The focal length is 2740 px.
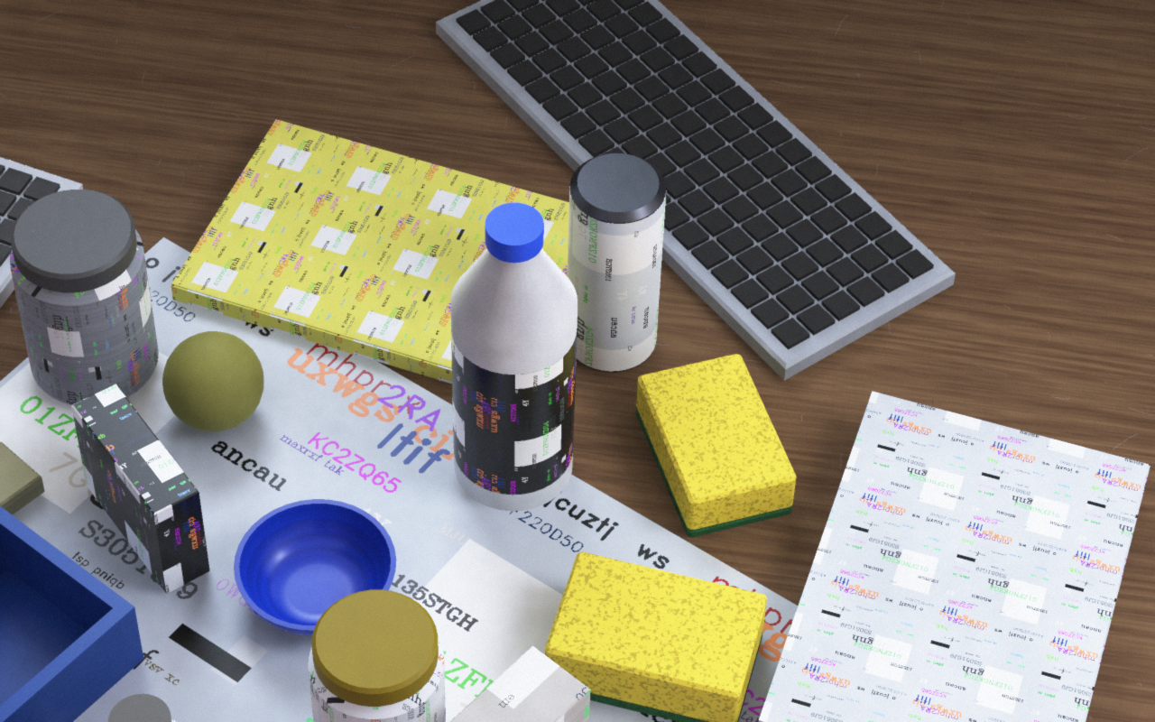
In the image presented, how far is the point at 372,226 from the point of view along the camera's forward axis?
1.642m

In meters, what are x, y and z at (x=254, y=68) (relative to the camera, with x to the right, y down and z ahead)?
(-0.206, -0.187, 1.749)

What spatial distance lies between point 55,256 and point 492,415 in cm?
25.4

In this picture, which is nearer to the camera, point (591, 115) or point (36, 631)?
point (36, 631)

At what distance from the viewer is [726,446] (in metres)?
1.514

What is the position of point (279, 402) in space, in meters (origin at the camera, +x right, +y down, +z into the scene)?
(-0.171, 0.023, 1.569)

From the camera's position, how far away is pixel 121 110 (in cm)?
172.2

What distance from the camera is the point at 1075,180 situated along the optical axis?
169.9 centimetres

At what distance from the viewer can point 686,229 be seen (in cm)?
164.2

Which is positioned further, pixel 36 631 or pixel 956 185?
pixel 956 185

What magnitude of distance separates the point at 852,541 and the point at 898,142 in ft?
1.130

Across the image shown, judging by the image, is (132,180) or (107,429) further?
(132,180)

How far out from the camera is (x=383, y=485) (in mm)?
1532

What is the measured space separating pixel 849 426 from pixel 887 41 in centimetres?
32.6

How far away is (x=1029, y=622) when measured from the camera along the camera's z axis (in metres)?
1.439

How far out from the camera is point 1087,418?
157.6cm

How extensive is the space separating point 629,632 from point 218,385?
0.896 ft
